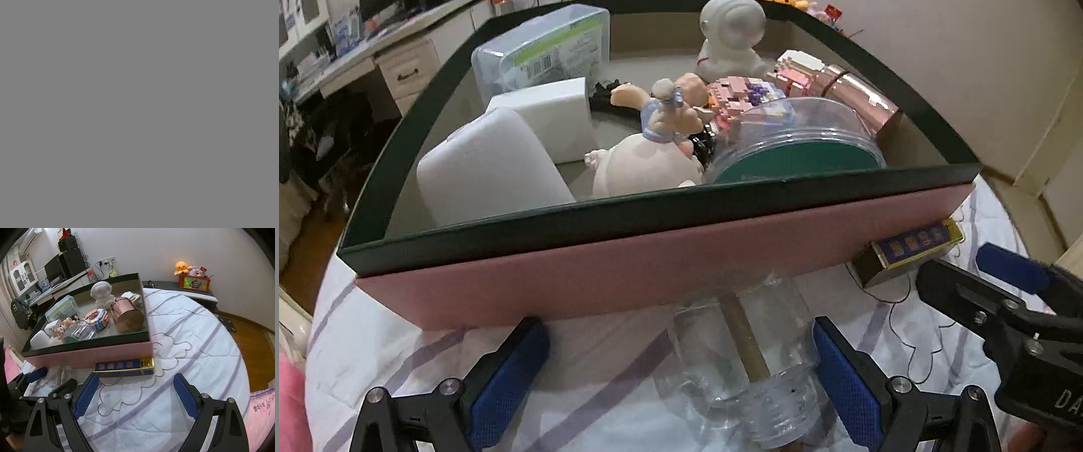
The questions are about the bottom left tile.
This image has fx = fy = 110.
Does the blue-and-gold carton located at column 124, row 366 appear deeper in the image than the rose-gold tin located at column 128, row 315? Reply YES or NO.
NO.
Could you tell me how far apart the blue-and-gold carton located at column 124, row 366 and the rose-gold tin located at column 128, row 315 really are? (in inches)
The distance separating the blue-and-gold carton located at column 124, row 366 and the rose-gold tin located at column 128, row 315 is roughly 2.8 in.
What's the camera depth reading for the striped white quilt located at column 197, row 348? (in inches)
The z-distance from the camera to the striped white quilt located at column 197, row 348 is 5.4 in.
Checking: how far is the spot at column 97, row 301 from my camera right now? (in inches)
Looking through the camera, the spot at column 97, row 301 is about 8.5 in away.
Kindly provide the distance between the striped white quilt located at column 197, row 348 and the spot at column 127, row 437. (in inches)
Measured point to point, the striped white quilt located at column 197, row 348 and the spot at column 127, row 437 are 5.9 in apart.
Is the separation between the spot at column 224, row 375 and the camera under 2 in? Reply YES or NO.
NO.
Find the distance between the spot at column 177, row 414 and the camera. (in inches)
The distance from the camera to the spot at column 177, row 414 is 3.7 in.
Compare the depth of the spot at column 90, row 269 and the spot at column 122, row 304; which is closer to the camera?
From the camera's viewpoint, the closer of the spot at column 90, row 269 and the spot at column 122, row 304 is the spot at column 122, row 304.
